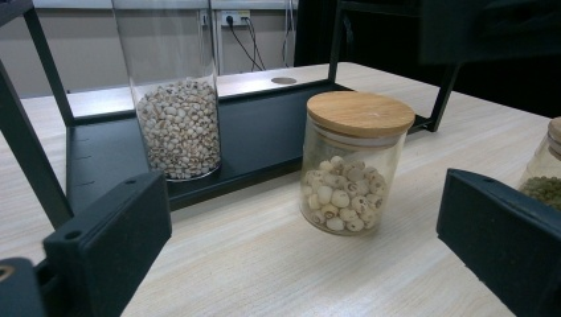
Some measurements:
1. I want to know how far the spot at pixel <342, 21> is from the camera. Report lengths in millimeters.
463
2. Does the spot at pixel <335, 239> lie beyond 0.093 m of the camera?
Yes.
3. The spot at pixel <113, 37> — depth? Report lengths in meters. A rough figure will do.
1.50
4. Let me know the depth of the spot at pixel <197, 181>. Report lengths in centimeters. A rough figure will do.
25
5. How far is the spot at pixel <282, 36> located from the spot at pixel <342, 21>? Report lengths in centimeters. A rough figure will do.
172
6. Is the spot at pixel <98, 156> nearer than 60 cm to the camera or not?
Yes.
